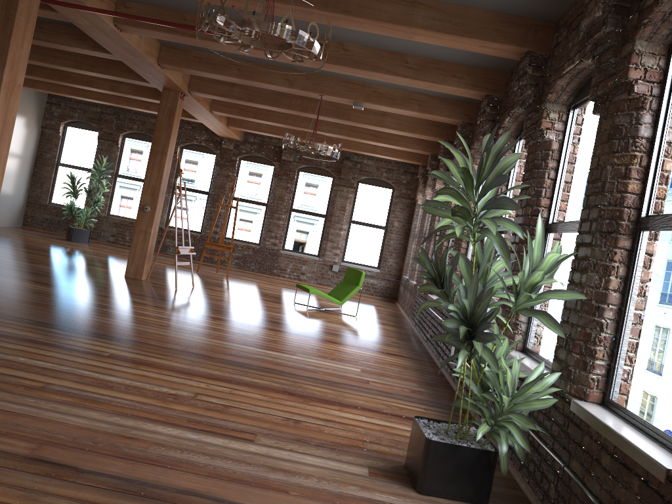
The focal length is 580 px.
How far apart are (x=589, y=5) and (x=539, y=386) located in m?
2.27

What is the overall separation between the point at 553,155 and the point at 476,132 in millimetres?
2830

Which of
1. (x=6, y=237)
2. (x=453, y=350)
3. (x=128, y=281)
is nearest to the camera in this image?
(x=453, y=350)

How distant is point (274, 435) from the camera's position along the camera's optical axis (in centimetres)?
367

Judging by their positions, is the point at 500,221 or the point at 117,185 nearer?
the point at 500,221

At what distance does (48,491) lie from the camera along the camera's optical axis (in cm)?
249

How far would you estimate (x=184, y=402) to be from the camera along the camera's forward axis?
3.95 meters

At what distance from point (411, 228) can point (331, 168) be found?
2424mm

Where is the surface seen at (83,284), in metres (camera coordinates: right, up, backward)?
(-3.41, -0.80, -7.83)

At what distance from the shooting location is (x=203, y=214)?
46.9 ft

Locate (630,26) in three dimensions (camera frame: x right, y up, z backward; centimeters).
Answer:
(166, 112, -328)

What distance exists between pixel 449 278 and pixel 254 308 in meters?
5.62

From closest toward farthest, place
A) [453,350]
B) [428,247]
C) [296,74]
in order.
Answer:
[453,350] < [296,74] < [428,247]

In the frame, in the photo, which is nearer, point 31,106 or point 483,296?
point 483,296

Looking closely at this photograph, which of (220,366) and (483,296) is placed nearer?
(483,296)

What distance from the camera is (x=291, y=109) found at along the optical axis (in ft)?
30.4

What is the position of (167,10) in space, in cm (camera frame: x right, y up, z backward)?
(-185, 235, -637)

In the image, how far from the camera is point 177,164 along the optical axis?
14.3 m

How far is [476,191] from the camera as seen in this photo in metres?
3.26

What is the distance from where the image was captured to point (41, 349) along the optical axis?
14.8ft

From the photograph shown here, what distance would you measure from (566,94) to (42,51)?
832cm

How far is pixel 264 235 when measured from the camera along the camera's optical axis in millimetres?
14119

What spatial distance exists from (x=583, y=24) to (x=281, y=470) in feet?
10.4
